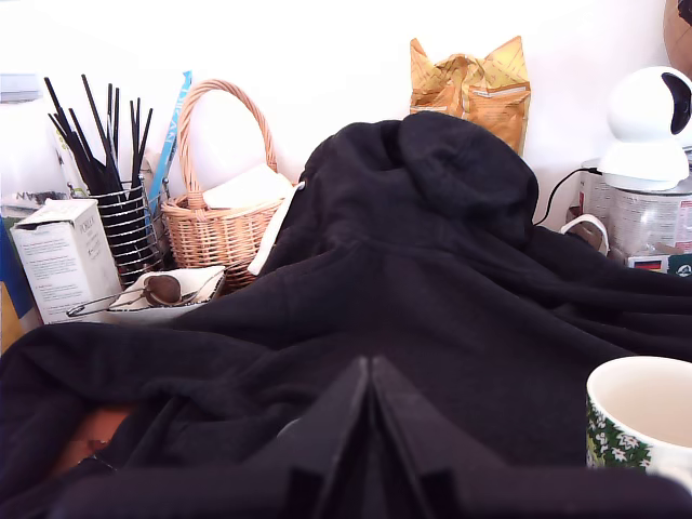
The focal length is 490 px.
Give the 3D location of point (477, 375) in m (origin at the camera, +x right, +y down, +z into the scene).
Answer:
(0.105, 0.098, 0.405)

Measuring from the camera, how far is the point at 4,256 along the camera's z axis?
1.462 ft

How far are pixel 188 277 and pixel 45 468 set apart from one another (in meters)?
0.227

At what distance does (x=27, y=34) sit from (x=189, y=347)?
1.599ft

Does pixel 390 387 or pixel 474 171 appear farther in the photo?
pixel 474 171

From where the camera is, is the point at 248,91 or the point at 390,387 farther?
the point at 248,91

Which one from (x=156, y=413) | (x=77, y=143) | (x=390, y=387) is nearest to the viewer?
(x=390, y=387)

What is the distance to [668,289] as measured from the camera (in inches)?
17.93

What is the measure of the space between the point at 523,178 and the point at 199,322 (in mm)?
366

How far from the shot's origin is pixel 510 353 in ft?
1.402

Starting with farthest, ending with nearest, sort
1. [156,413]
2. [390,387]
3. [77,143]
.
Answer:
[77,143] → [156,413] → [390,387]

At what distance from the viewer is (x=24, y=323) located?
1.520 ft

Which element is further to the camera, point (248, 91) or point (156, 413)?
point (248, 91)

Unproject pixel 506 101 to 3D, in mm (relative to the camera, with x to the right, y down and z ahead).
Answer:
(179, -179, 560)

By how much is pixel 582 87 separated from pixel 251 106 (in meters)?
0.425

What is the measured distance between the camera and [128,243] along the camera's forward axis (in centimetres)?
58.0

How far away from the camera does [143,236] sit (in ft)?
1.955

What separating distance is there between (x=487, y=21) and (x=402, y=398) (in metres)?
0.614

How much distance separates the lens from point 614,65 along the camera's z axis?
62.1cm

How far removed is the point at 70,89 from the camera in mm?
638

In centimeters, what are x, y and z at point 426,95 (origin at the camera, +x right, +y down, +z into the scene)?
(9.5, -20.0, 60.6)

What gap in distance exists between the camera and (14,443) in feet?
1.155

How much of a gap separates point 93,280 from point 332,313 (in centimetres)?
23.6
